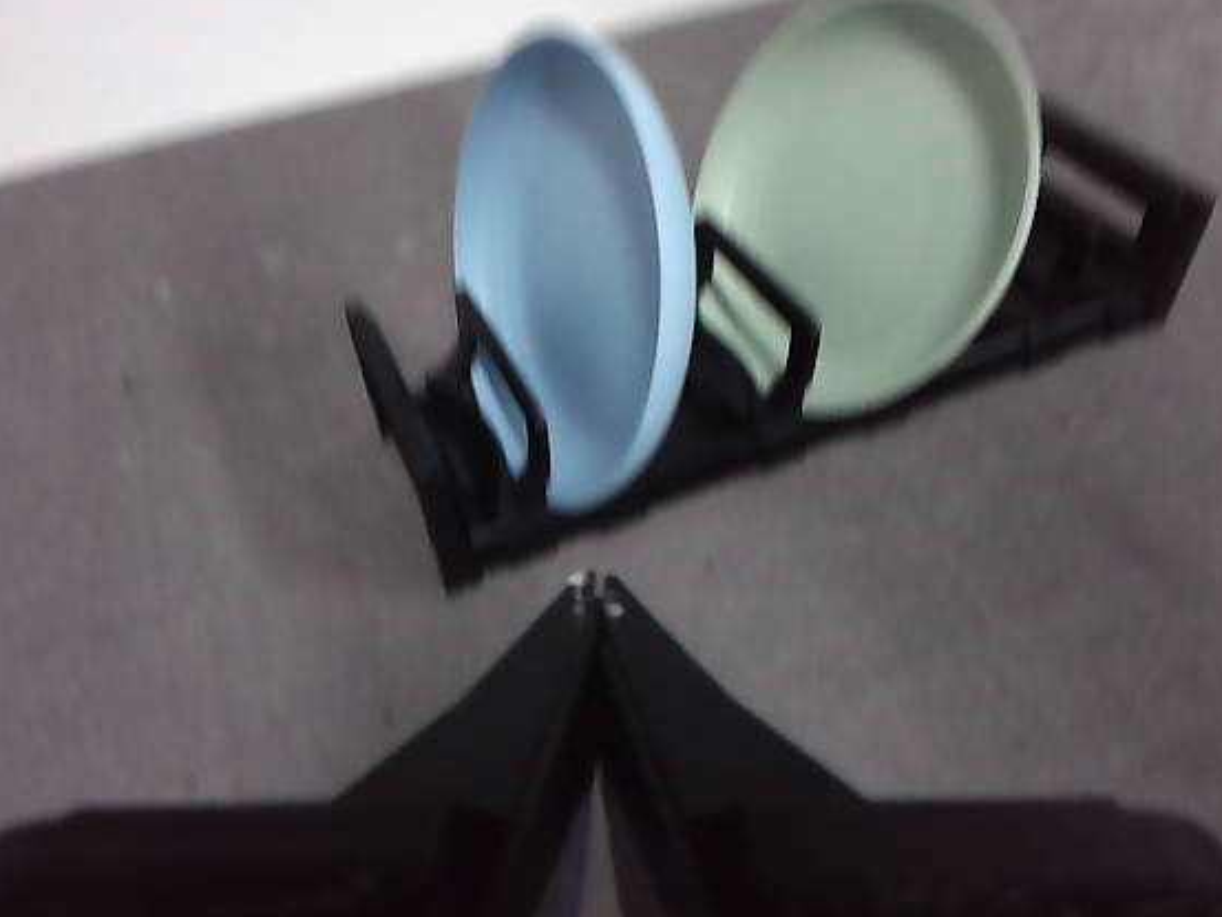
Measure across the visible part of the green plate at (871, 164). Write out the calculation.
Physical span ≈ 18.1 cm
Opposite edges: (795, 14), (972, 338)
Span in the image = √((972 - 795)² + (338 - 14)²) = 369 px
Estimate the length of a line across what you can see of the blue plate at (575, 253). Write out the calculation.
Physical span ≈ 18.7 cm
Opposite edges: (557, 31), (593, 504)
Span in the image = √((593 - 557)² + (504 - 31)²) = 474 px
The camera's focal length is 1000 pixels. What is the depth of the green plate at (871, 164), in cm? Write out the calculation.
Distance = focal length × physical span / span in the image = 1000 × 18.1 / 369 = 49.1 cm
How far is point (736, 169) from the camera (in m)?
0.521
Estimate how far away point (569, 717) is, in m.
0.100
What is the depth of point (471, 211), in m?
0.488
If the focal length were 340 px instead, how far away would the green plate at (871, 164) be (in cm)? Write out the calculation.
Distance = focal length × physical span / span in the image = 340 × 18.1 / 369 = 16.7 cm
